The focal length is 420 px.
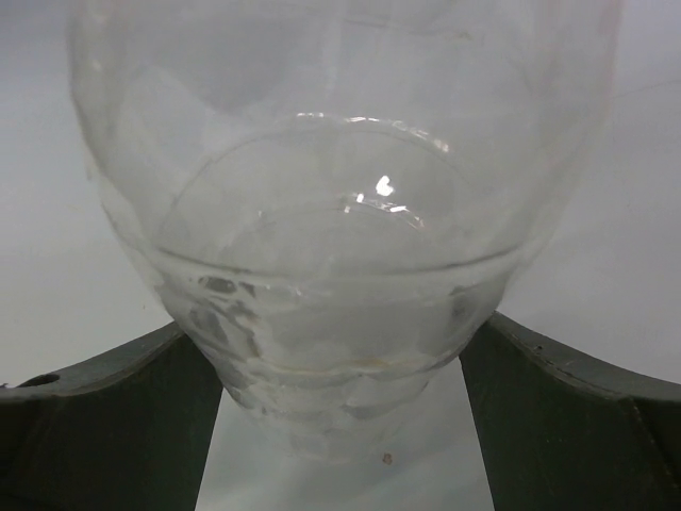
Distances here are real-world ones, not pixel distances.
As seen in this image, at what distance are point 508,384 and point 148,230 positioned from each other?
0.638 ft

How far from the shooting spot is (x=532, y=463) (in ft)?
0.289

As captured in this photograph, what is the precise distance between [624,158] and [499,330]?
0.240 meters

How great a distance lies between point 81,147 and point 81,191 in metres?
0.038

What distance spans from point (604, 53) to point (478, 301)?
0.934 ft

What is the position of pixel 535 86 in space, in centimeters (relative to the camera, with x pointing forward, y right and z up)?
(32.5, 15.0, 13.5)

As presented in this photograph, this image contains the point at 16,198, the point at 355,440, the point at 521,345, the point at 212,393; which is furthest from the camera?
the point at 16,198

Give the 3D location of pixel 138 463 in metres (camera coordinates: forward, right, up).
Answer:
(0.084, -0.042, -0.042)

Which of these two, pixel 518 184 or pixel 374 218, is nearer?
pixel 374 218

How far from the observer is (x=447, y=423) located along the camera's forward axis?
0.176 m

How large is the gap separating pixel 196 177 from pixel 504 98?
231mm

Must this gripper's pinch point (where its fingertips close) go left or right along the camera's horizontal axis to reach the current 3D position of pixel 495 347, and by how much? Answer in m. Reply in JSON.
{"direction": "right", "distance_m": 0.041}

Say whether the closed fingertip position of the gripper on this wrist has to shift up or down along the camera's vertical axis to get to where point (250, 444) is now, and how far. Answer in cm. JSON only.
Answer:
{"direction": "down", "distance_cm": 5.8}

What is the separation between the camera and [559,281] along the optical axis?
219 millimetres

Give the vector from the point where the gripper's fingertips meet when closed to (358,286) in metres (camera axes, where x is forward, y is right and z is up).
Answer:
(0.059, 0.007, 0.003)

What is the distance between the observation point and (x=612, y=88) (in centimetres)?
32.1

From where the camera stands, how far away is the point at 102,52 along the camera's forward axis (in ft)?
0.997

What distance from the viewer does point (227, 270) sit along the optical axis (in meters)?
0.208

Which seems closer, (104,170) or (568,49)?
(104,170)

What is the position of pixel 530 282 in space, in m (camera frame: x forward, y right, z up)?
(0.217, 0.097, -0.013)

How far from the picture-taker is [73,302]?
19.8cm

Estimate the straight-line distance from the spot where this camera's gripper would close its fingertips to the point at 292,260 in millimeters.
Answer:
72

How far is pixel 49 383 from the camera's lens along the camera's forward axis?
0.245 feet

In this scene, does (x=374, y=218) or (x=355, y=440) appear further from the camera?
(x=374, y=218)

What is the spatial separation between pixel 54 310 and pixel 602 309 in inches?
10.63

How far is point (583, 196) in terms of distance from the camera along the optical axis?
255mm

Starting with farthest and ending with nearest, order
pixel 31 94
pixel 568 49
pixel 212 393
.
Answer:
pixel 568 49, pixel 31 94, pixel 212 393
